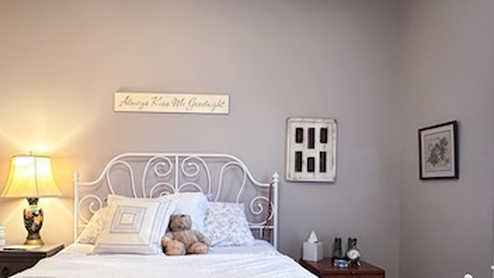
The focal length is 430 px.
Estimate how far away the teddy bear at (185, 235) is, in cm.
277.7
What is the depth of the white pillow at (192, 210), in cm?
300.6
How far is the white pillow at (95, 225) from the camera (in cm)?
300.8
